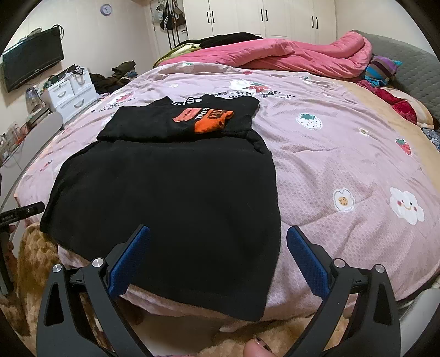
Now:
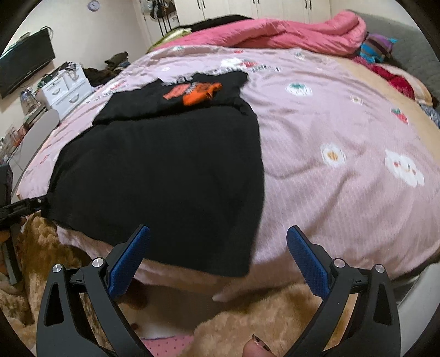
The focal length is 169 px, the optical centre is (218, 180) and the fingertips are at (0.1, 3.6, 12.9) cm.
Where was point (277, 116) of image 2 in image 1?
[290, 154]
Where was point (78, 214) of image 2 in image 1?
[81, 239]
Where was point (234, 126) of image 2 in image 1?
[250, 167]
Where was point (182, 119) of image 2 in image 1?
[194, 150]
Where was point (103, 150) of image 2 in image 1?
[109, 174]
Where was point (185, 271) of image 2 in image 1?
[196, 308]
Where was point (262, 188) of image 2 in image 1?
[279, 239]
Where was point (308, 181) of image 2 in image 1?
[321, 229]
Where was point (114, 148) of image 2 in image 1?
[121, 173]
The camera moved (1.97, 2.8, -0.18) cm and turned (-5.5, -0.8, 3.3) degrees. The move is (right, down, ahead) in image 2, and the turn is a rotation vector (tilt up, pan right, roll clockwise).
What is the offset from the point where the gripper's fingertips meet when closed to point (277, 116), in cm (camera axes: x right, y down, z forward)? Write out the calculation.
Same point in image 1: (290, 154)
Lens distortion: too large to triangulate
Depth by eye ≈ 21.8 cm
Right of the camera ≈ 8.3 cm
Down from the camera ≈ -9.0 cm
From the fingertips = (right, down, depth) − fingertips = (8.3, -9.0, 21.8) − (0.1, 3.6, 12.9) = (8.2, -12.6, 8.9) cm
Between the fingers? no
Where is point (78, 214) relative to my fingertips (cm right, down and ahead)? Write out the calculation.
Same point in image 1: (81, 239)
Lens distortion: too large to triangulate
Depth by eye ≈ 16.7 cm
Right of the camera ≈ -19.1 cm
Down from the camera ≈ 4.7 cm
From the fingertips = (right, down, depth) − fingertips = (-19.1, 4.7, 16.7) − (0.1, 3.6, 12.9) = (-19.2, 1.1, 3.8) cm
Between the fingers? no
